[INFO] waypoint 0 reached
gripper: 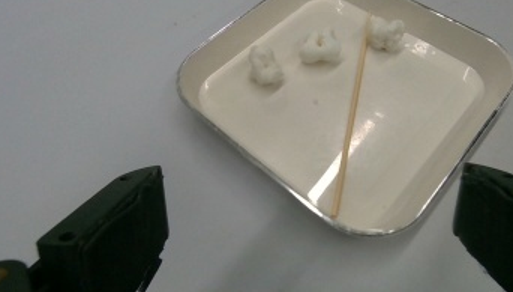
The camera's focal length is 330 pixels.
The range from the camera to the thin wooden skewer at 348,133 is 0.18 m.
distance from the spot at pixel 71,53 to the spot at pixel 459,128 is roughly 0.25 m
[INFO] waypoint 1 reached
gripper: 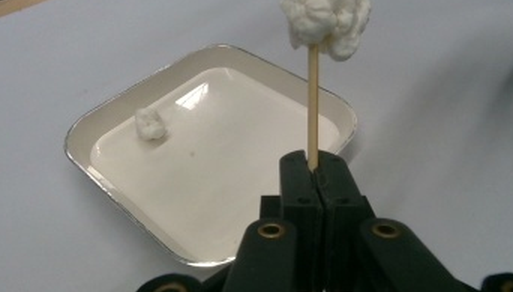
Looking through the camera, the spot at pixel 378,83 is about 0.27 m away.
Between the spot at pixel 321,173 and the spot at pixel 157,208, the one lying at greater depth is the spot at pixel 157,208.
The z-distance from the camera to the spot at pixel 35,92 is 0.27 m.
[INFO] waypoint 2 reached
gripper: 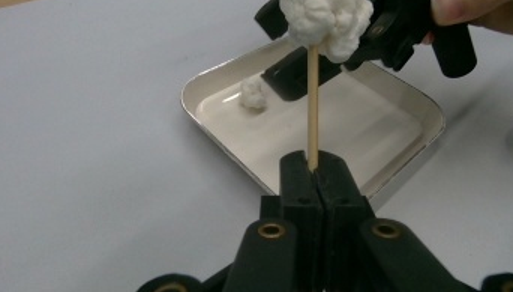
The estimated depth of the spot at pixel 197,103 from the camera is 0.25 m.
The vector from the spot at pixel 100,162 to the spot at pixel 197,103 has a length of 0.08 m.
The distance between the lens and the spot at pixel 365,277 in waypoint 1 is 0.07 m.
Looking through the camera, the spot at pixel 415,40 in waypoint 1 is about 0.31 m away.
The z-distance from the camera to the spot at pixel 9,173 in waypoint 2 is 0.21 m.
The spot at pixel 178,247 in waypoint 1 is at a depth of 0.18 m.
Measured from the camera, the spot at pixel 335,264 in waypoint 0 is 0.14 m away.
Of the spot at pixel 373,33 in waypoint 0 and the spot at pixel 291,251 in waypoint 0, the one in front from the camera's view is the spot at pixel 291,251 in waypoint 0.
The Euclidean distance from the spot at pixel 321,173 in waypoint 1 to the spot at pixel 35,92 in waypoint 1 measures 0.27 m.
